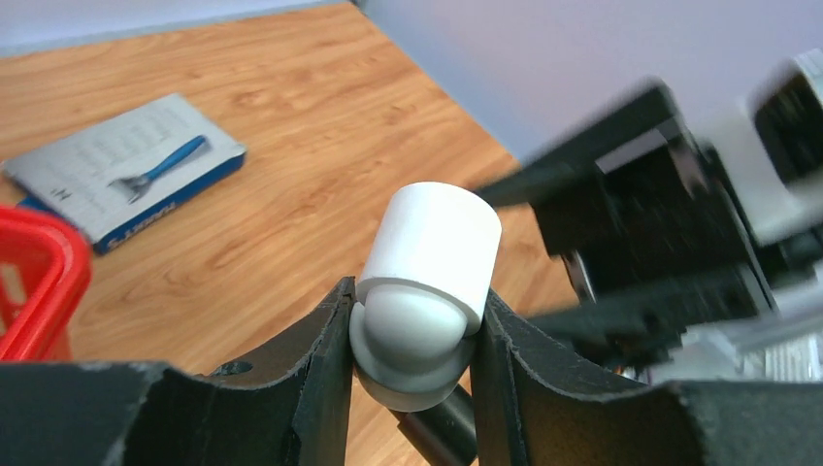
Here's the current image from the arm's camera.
**To pick up the white elbow fitting located at (424, 282), how wide is it across? Roughly is fine.**
34 millimeters.

**Check the length of the white elbow fitting located at (424, 282). Roughly is fine.**
66 millimeters.

**which one closer to camera, the red basket located at (44, 249) or the white elbow fitting located at (424, 282)?**
The white elbow fitting.

